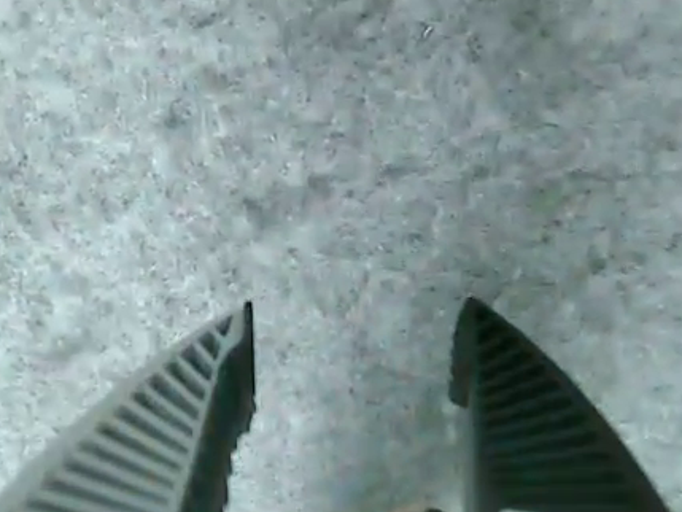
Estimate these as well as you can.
What depth does the camera see the grey table at (479, 65) at? Use a full sentence. -> The camera is separated from the grey table at (479, 65) by 167 millimetres.
What depth does the camera see pixel (477, 201) at? Use a full sentence. -> The camera is separated from pixel (477, 201) by 193 millimetres.
What depth does the camera see pixel (339, 404) at? Use a full sentence. -> The camera is separated from pixel (339, 404) by 229 millimetres.
What depth does the camera see pixel (298, 27) at? Use a full sentence. -> The camera is separated from pixel (298, 27) by 159 millimetres.
What depth does the camera see pixel (193, 32) at? Use a full sentence. -> The camera is separated from pixel (193, 32) by 158 millimetres.
What depth does the camera see pixel (250, 11) at? Use a full sentence. -> The camera is separated from pixel (250, 11) by 156 millimetres.
is pixel (164, 244) closer than 400 millimetres to the camera
True or false? -> true
